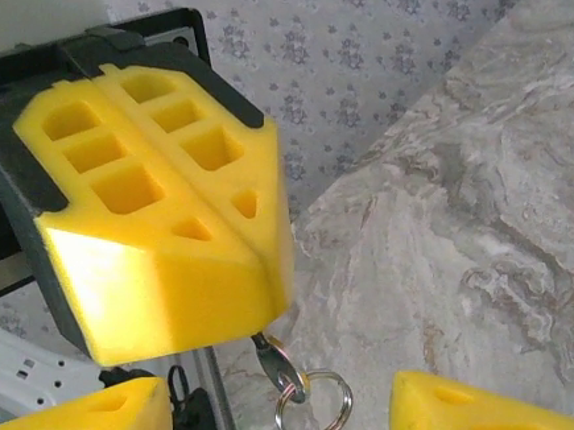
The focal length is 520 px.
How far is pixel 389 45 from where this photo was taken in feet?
2.482

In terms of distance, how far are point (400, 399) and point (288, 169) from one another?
69.6 cm

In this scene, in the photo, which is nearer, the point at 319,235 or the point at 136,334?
the point at 136,334

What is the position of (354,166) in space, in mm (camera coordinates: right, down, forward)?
(94, -68, 725)

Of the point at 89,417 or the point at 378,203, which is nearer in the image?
the point at 89,417

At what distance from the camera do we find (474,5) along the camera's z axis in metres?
0.772

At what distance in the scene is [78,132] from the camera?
0.332 ft

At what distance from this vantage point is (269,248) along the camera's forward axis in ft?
0.251

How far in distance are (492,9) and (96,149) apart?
0.831m

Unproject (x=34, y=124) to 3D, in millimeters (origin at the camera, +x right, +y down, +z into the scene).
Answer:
(-47, -17, 94)

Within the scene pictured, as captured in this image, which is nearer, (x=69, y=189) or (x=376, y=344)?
(x=69, y=189)

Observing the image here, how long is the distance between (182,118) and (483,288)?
40.2 centimetres

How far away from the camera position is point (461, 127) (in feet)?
2.028

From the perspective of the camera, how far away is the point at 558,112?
52.2cm

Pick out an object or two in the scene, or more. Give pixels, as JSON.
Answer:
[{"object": "small split ring", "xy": [313, 405]}]

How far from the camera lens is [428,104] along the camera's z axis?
2.296ft

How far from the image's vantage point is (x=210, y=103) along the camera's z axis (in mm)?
102

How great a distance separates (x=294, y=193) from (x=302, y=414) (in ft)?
1.230
